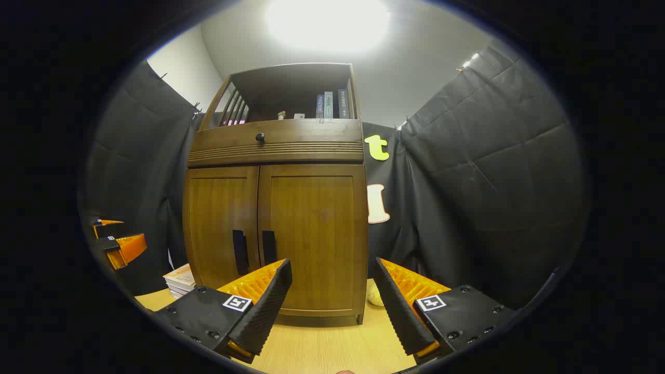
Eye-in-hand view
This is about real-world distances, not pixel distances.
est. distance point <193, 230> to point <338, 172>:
463 millimetres
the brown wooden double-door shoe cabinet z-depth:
379 millimetres
